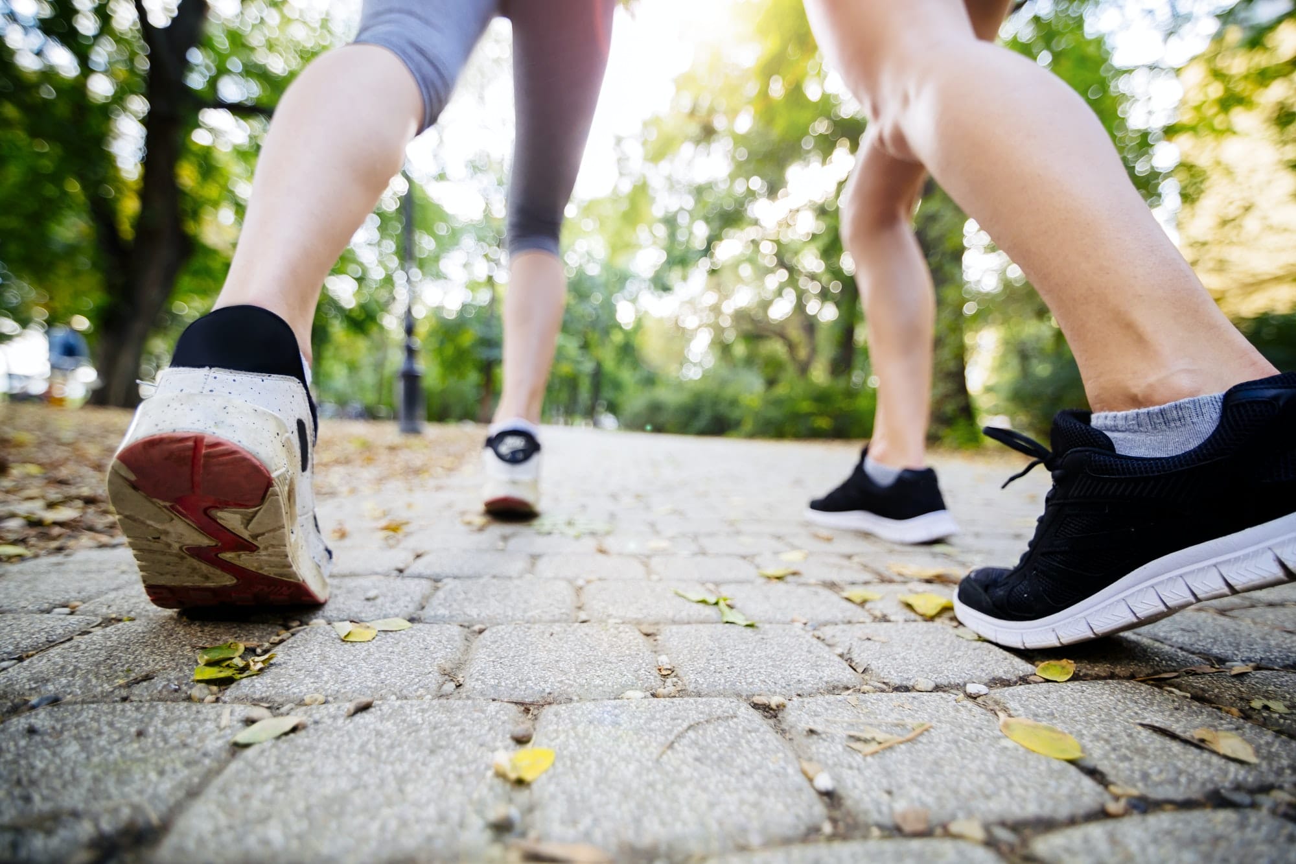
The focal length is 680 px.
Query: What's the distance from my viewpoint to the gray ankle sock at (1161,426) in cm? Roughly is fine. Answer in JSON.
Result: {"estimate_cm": 39}
